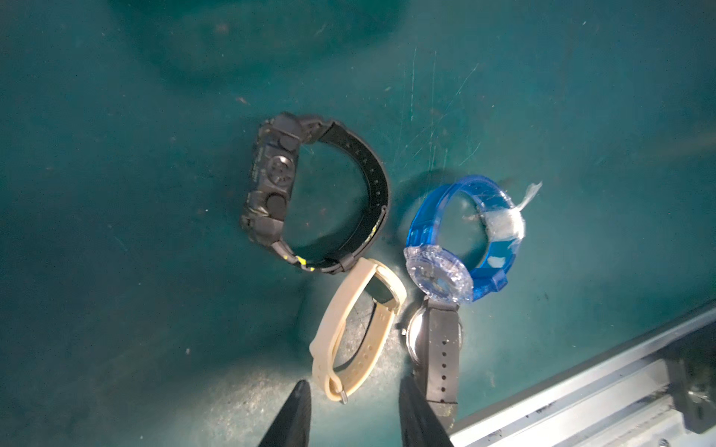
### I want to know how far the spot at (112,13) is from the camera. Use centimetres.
12.9

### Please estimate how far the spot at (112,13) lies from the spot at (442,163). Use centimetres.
19.9

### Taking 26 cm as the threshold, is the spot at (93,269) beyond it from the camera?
no

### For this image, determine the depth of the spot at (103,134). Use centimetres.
12.8

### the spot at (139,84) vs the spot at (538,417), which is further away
spot at (538,417)

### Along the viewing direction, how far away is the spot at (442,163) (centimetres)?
17.1

